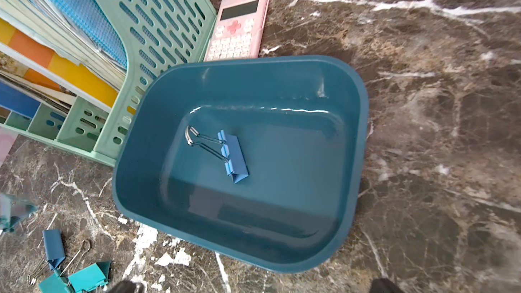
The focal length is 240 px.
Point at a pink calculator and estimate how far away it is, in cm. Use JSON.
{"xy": [237, 34], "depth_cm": 33.2}
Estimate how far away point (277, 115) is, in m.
0.279
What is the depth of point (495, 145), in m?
0.191
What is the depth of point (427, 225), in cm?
19.2
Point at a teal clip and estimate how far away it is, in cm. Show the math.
Pixel: (89, 278)
Endpoints: (71, 286), (108, 270)
Apparent size = sqrt((108 - 71)^2 + (286 - 270)^2) = 40 px
Physical size ≈ 5.1 cm
Depth = focal length * physical size / apparent size = 240 * 5.1 / 40 = 30.6 cm
